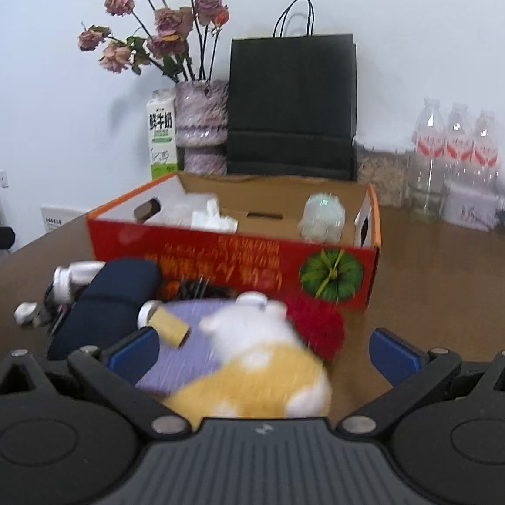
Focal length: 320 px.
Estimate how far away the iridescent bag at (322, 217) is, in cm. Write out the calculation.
Actual size ≈ 5.7 cm
Edges: (302, 213), (344, 223)
Apparent size = √((344 - 302)² + (223 - 213)²) = 43 px
Distance from the camera = focal length × actual size / apparent size = 320 × 5.7 / 43 = 42.4 cm
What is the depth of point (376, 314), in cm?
30.2
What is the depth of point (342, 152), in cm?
57.2
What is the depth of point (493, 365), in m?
0.072
